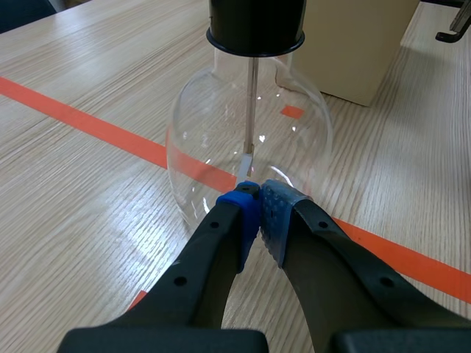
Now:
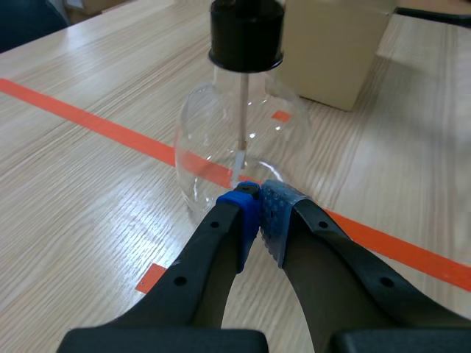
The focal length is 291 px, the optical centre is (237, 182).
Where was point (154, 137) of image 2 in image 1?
[147, 135]
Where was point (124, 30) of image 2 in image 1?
[117, 17]
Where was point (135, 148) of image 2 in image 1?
[124, 148]
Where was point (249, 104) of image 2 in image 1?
[258, 98]
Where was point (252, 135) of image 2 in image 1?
[261, 138]
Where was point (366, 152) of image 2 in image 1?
[389, 154]
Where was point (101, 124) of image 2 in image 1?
[88, 121]
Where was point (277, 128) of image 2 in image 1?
[293, 128]
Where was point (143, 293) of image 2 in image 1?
hidden
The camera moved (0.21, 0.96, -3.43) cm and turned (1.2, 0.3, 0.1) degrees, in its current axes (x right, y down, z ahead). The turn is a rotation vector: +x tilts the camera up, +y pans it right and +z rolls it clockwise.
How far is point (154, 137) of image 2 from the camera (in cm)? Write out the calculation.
In image 1: (147, 135)
Lens distortion: small
Without the rotation = (147, 135) rotated by (-1.2, -0.3, -0.1) degrees = (146, 141)
Parallax in x = 146 - 154 = -8 px, too small to triangulate
Estimated depth ≈ 28.3 cm
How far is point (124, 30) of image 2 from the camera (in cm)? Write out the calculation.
In image 1: (117, 17)
Lens distortion: small
Without the rotation = (117, 17) rotated by (-1.2, -0.3, -0.1) degrees = (116, 25)
Parallax in x = 116 - 124 = -8 px, too small to triangulate
Estimated depth ≈ 45.4 cm
